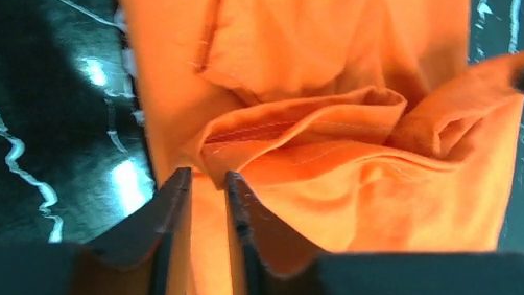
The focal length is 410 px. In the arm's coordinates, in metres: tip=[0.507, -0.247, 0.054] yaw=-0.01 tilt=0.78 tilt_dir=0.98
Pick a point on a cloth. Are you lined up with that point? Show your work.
Cloth: pixel (296, 2)
Where the gripper would land if lowered straight down: (208, 179)
Gap right in the image ≈ 0.050 m
Gap up in the image ≈ 0.065 m
Image right, in the arm's axes = (cos(yaw), sin(yaw)) = (cos(-0.01), sin(-0.01)) = (1.000, -0.010)
Image up, in the arm's axes = (-sin(yaw), cos(yaw)) = (0.010, 1.000)
Move = gap right * image right + gap up * image up = 0.050 * (1.000, -0.010) + 0.065 * (0.010, 1.000) = (0.051, 0.065) m
Target = tip + move = (0.507, -0.247) + (0.051, 0.065) = (0.558, -0.182) m
Distance to move = sqrt(0.051^2 + 0.065^2) = 0.083 m
Lined up (within 0.02 m)? 0.083 >= 0.02, so no
